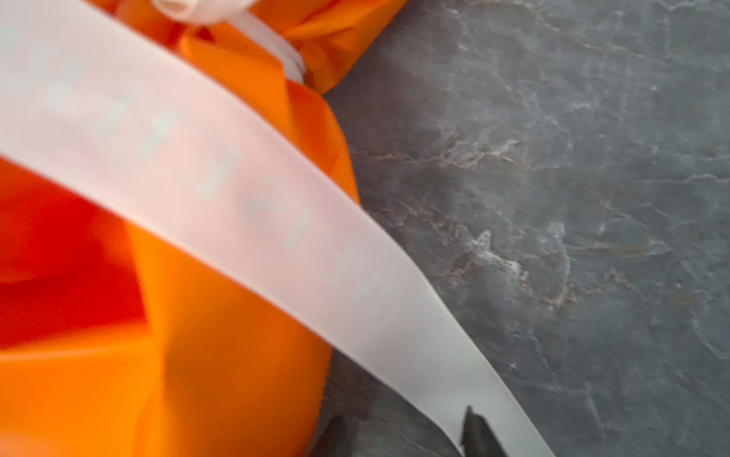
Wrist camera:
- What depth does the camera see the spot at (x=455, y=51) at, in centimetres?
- Roughly 12.9 centimetres.
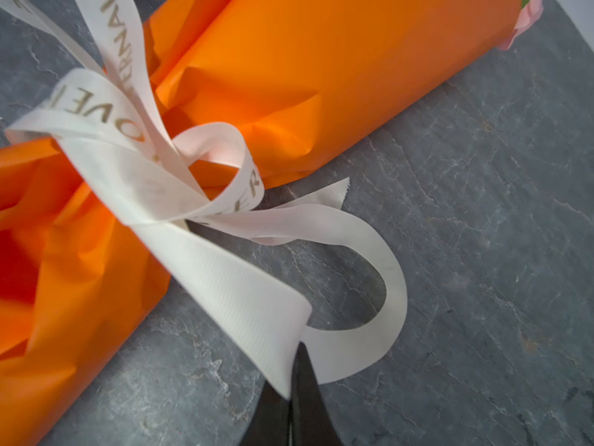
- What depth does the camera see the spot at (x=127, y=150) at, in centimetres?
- Roughly 7.6 centimetres.
